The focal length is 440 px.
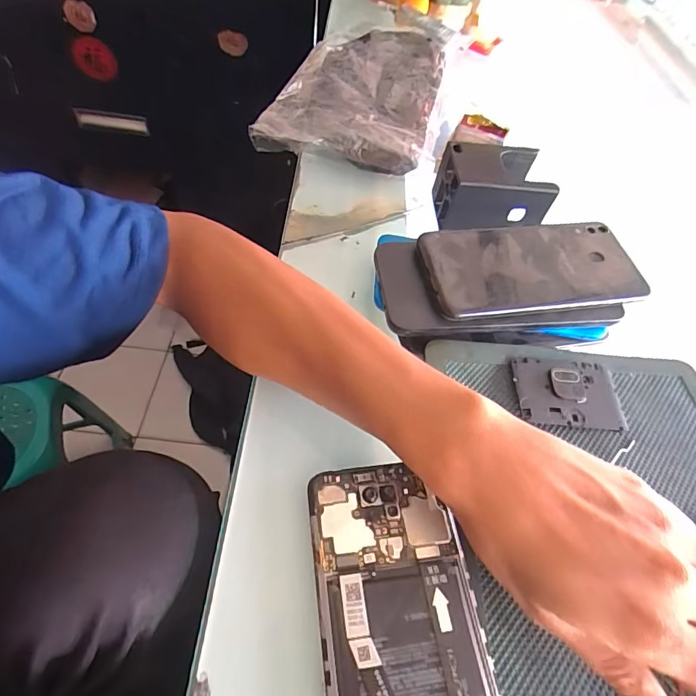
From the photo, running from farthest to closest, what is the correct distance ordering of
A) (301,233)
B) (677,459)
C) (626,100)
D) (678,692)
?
(626,100)
(301,233)
(677,459)
(678,692)

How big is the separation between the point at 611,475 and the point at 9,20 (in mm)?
1188

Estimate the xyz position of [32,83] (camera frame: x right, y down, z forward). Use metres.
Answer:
(-0.677, -0.572, 0.876)

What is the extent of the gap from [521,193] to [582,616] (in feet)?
0.90

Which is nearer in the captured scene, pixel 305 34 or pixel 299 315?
pixel 299 315

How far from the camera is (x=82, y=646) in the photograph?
20.0 cm

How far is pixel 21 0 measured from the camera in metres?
0.76

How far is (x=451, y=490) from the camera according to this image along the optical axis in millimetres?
205

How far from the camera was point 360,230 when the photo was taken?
0.37 m

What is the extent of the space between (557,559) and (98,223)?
0.955 feet

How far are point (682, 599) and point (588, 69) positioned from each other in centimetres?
91.9

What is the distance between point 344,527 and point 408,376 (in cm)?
8.5

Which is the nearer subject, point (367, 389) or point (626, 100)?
point (367, 389)

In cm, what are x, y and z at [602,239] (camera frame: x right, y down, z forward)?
(18.5, -8.1, 32.3)

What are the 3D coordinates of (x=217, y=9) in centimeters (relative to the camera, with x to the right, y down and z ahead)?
(-25.3, -66.0, 79.2)

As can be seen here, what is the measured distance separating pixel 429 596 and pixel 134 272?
24.4 cm

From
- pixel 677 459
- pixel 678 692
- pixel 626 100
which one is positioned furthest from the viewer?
pixel 626 100

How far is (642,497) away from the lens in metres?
0.20

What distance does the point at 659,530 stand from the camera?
0.631 feet

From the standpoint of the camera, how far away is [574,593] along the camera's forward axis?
18.6cm

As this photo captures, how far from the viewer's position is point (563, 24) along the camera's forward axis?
0.73m

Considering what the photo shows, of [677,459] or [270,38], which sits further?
[270,38]

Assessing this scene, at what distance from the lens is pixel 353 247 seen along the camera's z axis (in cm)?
35.7
